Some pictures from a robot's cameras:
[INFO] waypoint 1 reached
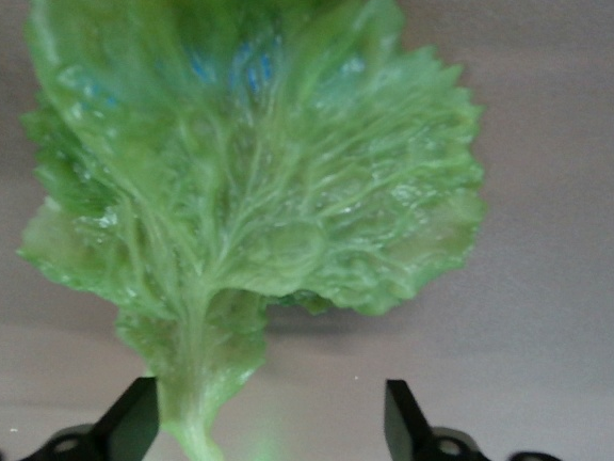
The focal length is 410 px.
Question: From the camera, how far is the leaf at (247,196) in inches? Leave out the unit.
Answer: 3.8

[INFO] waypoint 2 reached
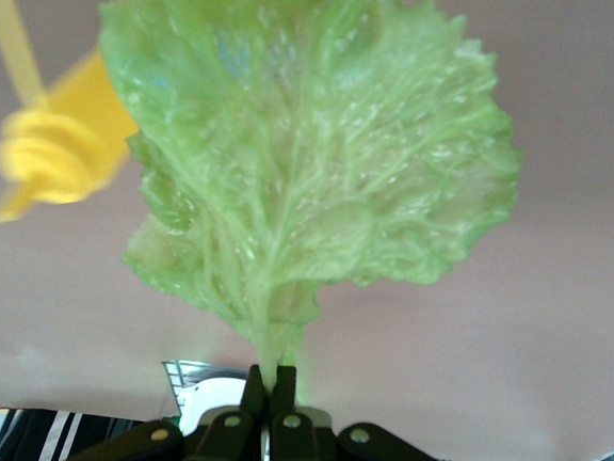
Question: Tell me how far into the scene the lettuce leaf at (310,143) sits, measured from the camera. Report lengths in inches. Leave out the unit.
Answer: 4.5

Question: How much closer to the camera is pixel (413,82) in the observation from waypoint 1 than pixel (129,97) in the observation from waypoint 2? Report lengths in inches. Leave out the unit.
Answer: 0.9

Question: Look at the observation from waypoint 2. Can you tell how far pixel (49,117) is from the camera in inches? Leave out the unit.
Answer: 7.2

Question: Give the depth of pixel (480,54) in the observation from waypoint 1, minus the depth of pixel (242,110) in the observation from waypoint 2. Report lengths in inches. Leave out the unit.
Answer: -0.8

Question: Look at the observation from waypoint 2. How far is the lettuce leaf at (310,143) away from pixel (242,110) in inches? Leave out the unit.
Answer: 0.8

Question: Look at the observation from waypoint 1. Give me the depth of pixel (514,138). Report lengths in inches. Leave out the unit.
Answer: 4.1

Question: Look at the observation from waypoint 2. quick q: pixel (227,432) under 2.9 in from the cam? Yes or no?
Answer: No

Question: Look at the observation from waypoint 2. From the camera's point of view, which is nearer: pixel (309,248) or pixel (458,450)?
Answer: pixel (309,248)

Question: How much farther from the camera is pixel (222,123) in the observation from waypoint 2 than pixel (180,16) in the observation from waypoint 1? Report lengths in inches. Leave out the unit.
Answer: 1.4

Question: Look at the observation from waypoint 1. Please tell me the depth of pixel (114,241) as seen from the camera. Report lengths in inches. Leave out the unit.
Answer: 4.5

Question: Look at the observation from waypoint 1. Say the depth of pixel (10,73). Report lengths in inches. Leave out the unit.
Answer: 3.8

